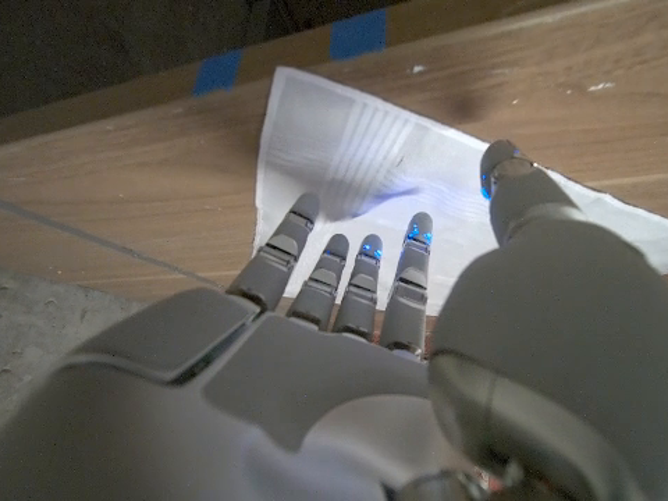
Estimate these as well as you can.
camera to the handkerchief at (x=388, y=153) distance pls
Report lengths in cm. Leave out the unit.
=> 17.0
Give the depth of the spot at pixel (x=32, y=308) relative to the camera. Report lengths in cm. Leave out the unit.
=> 48.1
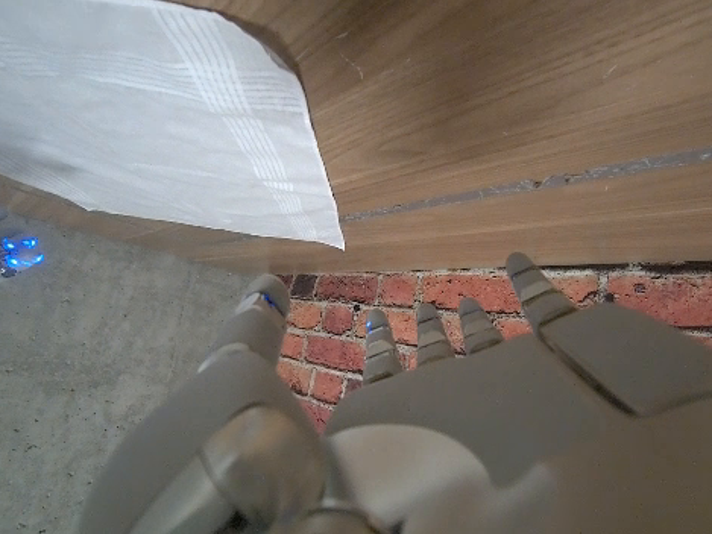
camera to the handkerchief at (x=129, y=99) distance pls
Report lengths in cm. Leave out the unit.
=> 25.9
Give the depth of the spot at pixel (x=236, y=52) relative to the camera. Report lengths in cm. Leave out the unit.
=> 19.8
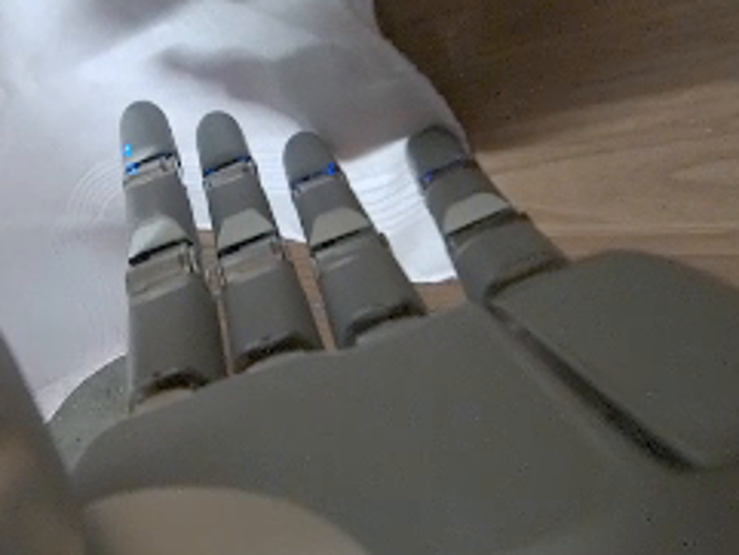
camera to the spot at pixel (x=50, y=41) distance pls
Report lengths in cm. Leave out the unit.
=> 15.1
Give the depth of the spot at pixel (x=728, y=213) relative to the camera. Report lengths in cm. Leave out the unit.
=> 18.3
